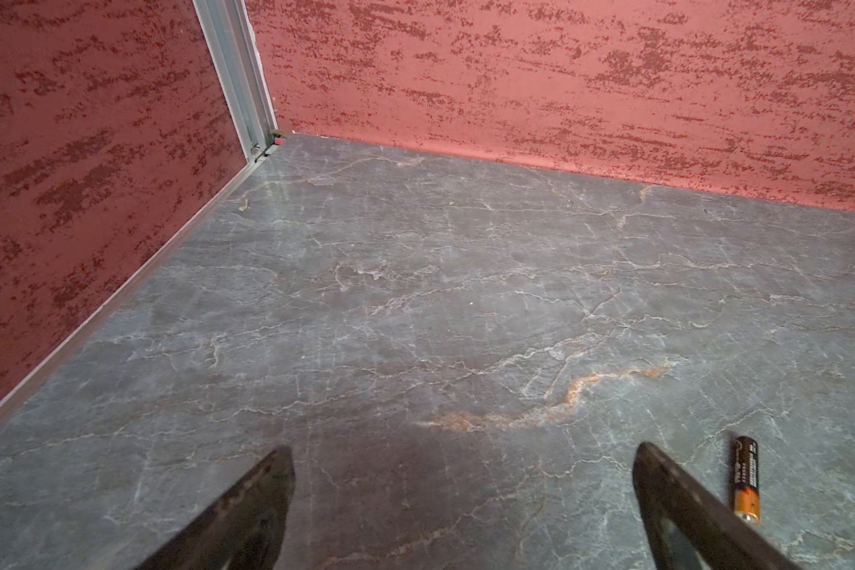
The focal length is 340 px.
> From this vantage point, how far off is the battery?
0.196 m
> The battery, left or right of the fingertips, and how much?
right by 0.164 m
